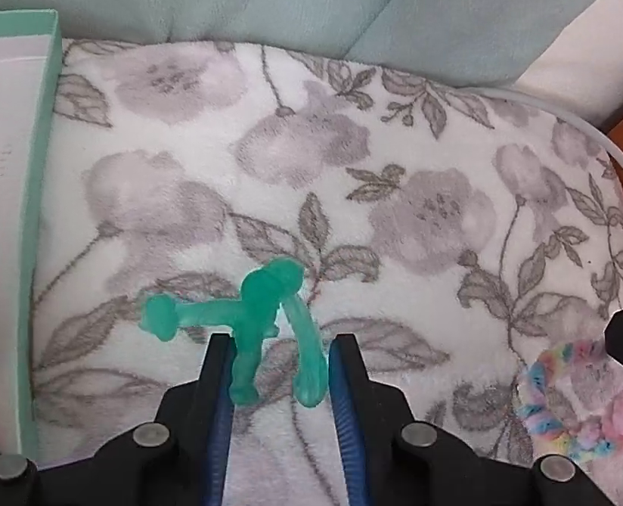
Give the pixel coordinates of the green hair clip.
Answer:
(257,323)

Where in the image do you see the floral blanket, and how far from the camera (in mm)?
(431, 179), 245 mm

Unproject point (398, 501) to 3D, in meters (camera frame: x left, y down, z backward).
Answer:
(-0.015, 0.042, -0.069)

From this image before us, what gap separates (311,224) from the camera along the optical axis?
21.0 centimetres

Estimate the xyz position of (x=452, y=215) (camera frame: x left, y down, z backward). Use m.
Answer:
(-0.075, -0.019, -0.238)

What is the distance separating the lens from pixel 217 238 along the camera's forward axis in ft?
0.64

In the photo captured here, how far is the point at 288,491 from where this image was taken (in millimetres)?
159

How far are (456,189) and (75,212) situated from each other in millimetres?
194

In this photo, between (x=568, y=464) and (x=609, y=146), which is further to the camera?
(x=609, y=146)

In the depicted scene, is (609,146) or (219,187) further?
(609,146)

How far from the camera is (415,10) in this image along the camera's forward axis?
0.747ft

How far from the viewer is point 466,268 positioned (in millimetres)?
226

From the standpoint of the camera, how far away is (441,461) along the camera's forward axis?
7.3cm

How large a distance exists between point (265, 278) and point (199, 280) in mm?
58

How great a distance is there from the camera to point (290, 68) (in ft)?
0.80

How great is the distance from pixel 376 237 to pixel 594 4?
23.2 centimetres

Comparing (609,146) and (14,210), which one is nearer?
(14,210)

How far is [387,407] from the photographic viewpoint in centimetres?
9.2

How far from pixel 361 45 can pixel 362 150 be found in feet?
0.23
